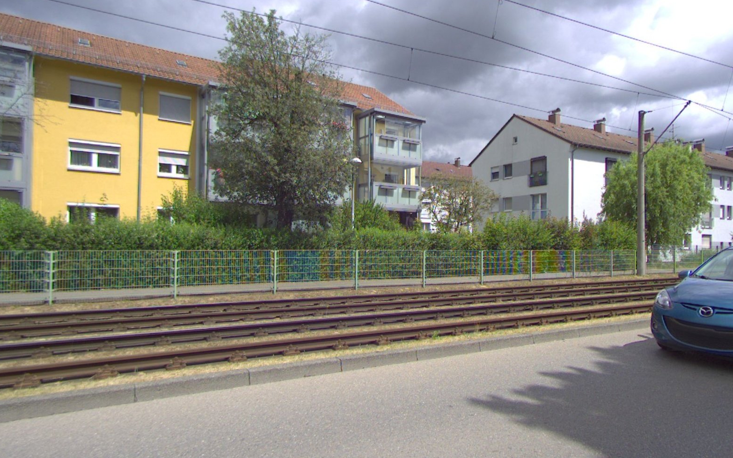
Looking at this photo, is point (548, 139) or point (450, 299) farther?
point (548, 139)

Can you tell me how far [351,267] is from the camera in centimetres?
1376

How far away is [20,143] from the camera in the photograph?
57.6 feet

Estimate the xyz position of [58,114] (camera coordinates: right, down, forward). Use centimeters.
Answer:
(-1301, -463, 1970)

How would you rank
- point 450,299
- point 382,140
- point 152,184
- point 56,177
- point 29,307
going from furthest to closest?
1. point 382,140
2. point 152,184
3. point 56,177
4. point 450,299
5. point 29,307

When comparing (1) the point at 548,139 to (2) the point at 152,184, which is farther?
(1) the point at 548,139

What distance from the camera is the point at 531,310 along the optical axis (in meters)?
8.95

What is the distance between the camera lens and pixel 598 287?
14712mm

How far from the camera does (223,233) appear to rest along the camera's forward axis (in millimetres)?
14189

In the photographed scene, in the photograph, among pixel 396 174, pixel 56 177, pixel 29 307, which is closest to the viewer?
pixel 29 307

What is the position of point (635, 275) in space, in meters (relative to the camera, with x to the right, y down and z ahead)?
(11.42, 1.88, 19.33)

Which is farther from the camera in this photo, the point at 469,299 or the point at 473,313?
the point at 469,299

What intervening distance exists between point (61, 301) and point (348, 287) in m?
6.88

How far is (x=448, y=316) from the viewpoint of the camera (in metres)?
9.13

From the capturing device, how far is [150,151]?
850 inches

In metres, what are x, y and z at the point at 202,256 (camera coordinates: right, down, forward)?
(-4.90, 0.80, 13.84)

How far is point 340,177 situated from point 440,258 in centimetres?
449

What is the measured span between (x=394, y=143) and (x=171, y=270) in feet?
50.1

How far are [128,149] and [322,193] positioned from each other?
1156cm

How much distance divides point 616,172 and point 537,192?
22.7ft

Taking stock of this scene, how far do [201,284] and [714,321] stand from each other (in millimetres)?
11491

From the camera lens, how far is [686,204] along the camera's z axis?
29751mm

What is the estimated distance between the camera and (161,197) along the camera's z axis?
19074mm
